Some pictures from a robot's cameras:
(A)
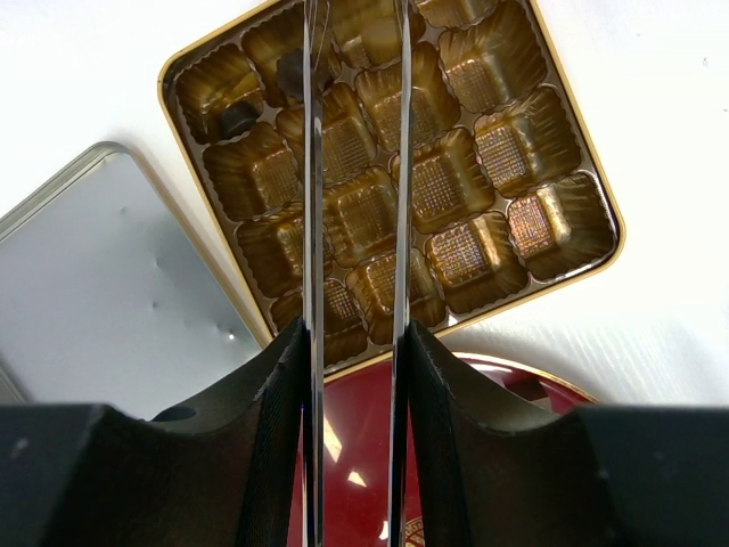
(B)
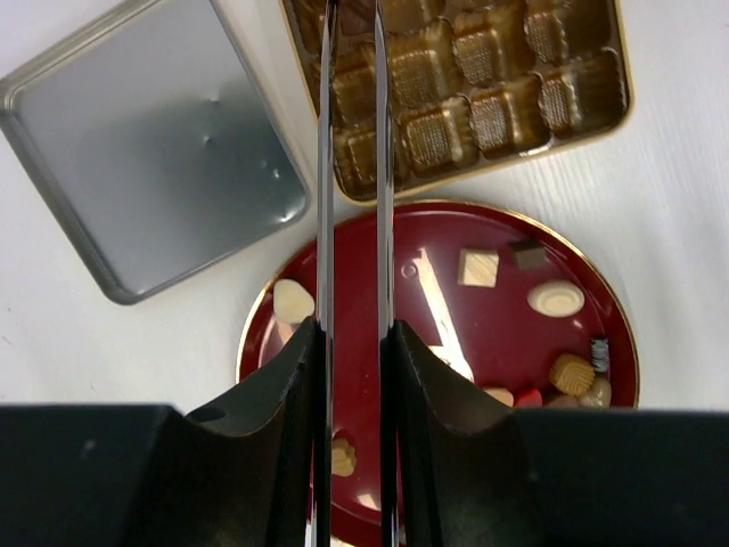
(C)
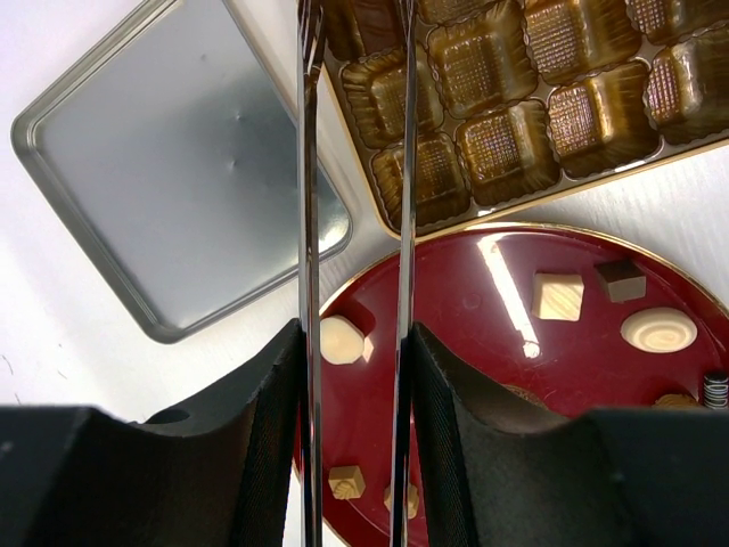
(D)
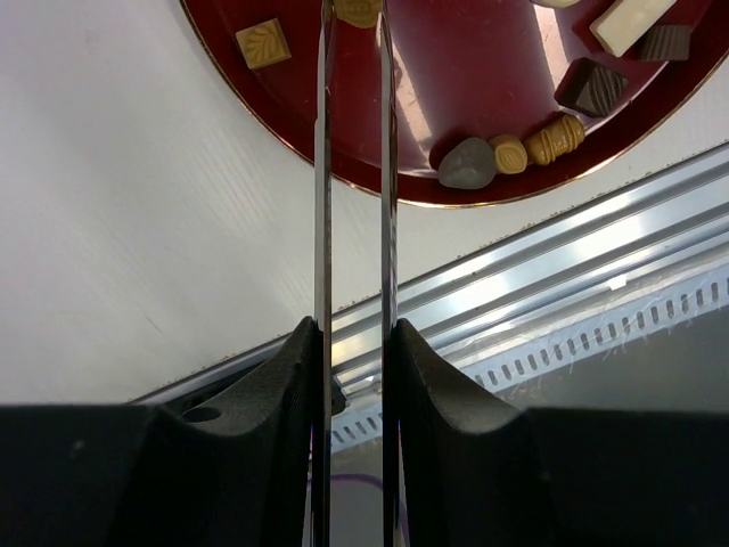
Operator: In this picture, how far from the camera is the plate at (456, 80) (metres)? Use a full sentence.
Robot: Relative to the camera, the plate at (456, 80) sits at a depth of 0.25 m.
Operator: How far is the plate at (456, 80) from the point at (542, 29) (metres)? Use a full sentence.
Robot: The distance of the plate at (456, 80) from the point at (542, 29) is about 0.05 m.
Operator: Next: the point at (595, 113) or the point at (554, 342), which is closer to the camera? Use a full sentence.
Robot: Looking at the point at (595, 113) and the point at (554, 342), the camera sits closer to the point at (595, 113).
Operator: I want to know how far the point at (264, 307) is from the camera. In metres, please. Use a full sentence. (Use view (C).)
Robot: The photo places the point at (264, 307) at a depth of 0.32 m.
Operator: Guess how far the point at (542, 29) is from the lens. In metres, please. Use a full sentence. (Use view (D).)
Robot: The range from the camera to the point at (542, 29) is 0.24 m.
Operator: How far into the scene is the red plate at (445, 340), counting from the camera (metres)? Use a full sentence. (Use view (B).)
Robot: From the lens, the red plate at (445, 340) is about 0.35 m away.
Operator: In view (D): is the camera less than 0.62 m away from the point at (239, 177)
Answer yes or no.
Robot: Yes
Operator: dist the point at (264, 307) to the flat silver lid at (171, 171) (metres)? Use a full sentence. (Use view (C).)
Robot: The estimated distance from the flat silver lid at (171, 171) to the point at (264, 307) is 0.11 m.
